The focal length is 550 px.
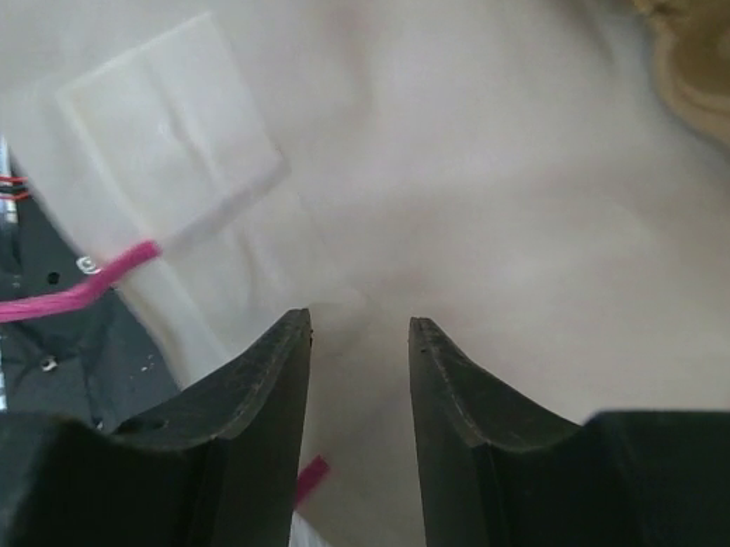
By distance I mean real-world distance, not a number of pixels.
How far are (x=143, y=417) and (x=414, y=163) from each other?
0.429 ft

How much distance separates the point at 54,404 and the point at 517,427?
10.34 inches

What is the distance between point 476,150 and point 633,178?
0.209 feet

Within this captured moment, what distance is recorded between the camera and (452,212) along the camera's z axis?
0.624ft

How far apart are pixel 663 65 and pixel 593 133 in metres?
0.04

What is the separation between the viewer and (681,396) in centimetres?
20.2

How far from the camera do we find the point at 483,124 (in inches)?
7.51

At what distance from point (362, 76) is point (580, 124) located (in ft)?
0.27

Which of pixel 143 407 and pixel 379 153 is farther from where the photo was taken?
pixel 143 407

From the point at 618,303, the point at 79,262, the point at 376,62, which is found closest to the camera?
the point at 376,62

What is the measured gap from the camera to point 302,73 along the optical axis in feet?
0.57

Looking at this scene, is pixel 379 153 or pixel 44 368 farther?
pixel 44 368

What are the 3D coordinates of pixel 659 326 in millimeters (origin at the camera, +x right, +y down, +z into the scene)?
(111, 20, 205)

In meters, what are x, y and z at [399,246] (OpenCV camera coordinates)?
(0.012, -0.009, 0.187)

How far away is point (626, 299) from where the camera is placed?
20.3 centimetres

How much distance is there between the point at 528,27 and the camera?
194mm

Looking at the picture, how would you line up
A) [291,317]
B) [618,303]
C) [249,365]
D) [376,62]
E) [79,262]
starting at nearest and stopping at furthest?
[249,365], [291,317], [376,62], [618,303], [79,262]

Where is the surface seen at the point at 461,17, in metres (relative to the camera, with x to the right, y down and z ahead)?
(0.033, -0.089, 0.188)

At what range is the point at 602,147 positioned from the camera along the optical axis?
0.660ft

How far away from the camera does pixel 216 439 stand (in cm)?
6.6

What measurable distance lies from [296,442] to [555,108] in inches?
5.83

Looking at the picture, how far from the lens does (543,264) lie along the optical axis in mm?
197

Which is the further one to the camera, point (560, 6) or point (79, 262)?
point (79, 262)
